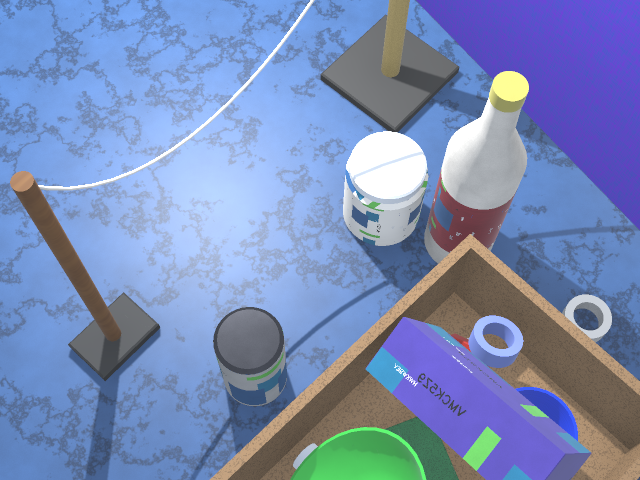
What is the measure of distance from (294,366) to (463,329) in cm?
18.5

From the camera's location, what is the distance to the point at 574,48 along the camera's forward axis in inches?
49.22

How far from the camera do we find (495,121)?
0.784m

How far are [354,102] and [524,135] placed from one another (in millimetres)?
205

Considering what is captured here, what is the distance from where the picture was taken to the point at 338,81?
110.1 centimetres

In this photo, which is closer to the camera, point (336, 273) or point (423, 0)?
point (336, 273)

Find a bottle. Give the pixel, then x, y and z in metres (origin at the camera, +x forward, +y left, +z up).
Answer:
[480, 172], at (0.834, -0.145, 0.061)

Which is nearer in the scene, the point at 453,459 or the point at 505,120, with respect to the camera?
the point at 505,120

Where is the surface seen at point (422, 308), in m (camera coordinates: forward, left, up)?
(0.927, -0.103, -0.069)

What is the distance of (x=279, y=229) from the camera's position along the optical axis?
1.035m

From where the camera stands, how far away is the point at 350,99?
1.099 meters

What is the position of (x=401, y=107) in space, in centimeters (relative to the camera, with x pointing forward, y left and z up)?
(108.7, -9.6, 15.6)

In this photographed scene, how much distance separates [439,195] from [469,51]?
0.639 meters

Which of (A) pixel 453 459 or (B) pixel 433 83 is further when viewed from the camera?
(B) pixel 433 83

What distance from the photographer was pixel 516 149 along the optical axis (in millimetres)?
827

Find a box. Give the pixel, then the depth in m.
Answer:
(473, 407), 0.778 m

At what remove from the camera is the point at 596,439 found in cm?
93.5

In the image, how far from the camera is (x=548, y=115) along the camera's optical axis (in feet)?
4.582

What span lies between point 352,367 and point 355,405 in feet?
0.307
